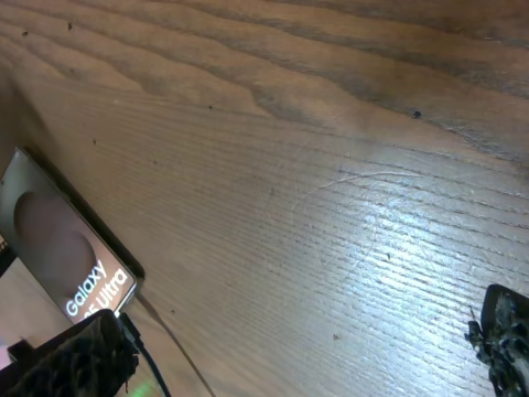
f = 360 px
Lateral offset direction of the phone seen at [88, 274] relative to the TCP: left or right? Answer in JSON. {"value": "left"}
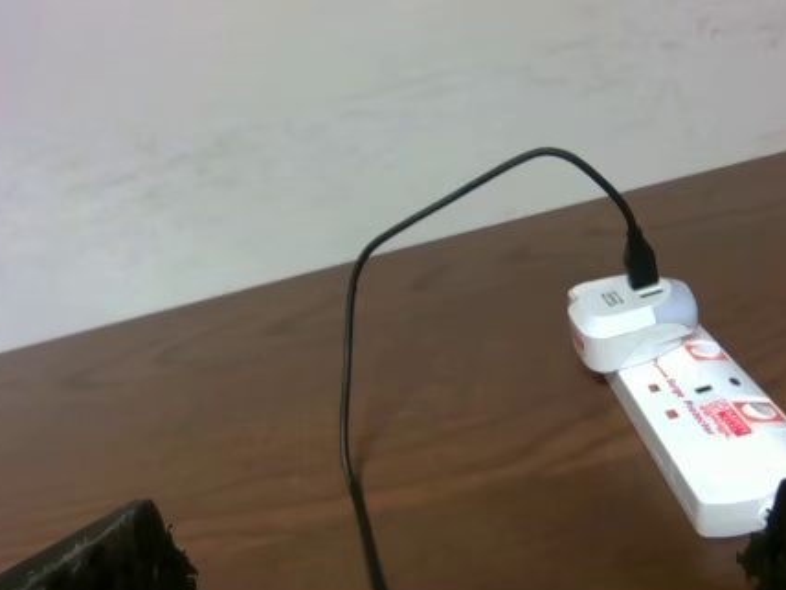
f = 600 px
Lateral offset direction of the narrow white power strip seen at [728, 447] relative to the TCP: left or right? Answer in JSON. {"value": "right"}
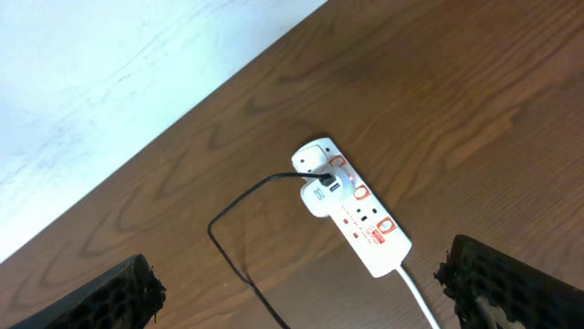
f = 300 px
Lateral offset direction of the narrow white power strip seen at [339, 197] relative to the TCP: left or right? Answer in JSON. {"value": "right"}
